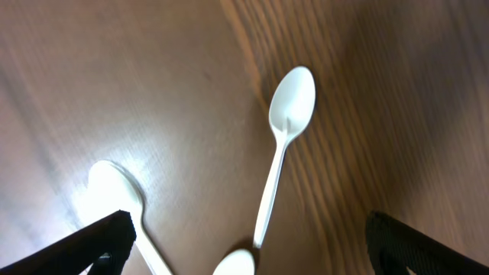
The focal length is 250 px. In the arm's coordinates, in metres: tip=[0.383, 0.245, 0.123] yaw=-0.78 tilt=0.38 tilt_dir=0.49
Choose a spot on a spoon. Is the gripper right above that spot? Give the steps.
Spoon: pixel (112, 187)
Where the gripper would land: (228, 160)
Error right in the image ≈ -0.100 m
Error up in the image ≈ -0.023 m
Image right, in the arm's axes = (cos(yaw), sin(yaw)) = (cos(-0.78), sin(-0.78)) = (0.711, -0.703)
Image up, in the arm's axes = (-sin(yaw), cos(yaw)) = (0.703, 0.711)
Move = error right * image right + error up * image up = -0.100 * (0.711, -0.703) + (-0.023) * (0.703, 0.711) = (-0.087, 0.054) m
Goal = tip + move = (0.383, 0.245) + (-0.087, 0.054) = (0.296, 0.299) m
Distance to move = sqrt((-0.087)^2 + 0.054^2) = 0.102 m
Lined up (within 0.02 m)? 0.102 >= 0.02, so no
